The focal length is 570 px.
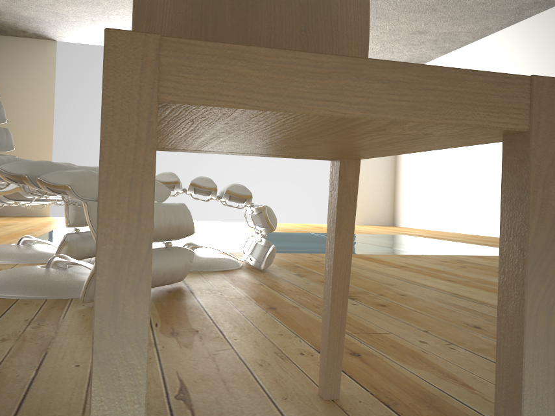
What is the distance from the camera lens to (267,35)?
2.74ft

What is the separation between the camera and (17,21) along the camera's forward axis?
278 inches

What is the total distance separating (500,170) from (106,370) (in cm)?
688

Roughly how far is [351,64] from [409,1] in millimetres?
5969

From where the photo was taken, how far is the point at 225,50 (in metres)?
0.44

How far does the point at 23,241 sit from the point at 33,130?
18.5 ft

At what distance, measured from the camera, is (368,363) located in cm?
116

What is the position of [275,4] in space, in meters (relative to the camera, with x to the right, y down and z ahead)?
(0.00, -0.30, 0.84)

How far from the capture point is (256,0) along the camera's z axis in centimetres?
83

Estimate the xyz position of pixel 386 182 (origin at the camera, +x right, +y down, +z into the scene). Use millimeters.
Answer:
(1751, -414, 9265)

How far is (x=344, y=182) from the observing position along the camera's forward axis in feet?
2.93

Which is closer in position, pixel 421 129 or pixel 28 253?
pixel 421 129

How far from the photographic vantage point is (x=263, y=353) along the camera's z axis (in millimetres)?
1208

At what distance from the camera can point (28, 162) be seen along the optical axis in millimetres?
1749

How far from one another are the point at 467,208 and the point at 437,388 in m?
6.68

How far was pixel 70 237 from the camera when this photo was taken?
255cm

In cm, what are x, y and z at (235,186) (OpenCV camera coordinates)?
(-19, -10, 257)

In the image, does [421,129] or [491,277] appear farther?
[491,277]

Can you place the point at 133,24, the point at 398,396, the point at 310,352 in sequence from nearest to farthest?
1. the point at 133,24
2. the point at 398,396
3. the point at 310,352

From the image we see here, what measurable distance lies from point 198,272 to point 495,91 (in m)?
2.11

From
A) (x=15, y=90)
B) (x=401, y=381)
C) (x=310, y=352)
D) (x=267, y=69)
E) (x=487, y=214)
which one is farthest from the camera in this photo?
(x=15, y=90)

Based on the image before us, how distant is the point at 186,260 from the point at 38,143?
665cm
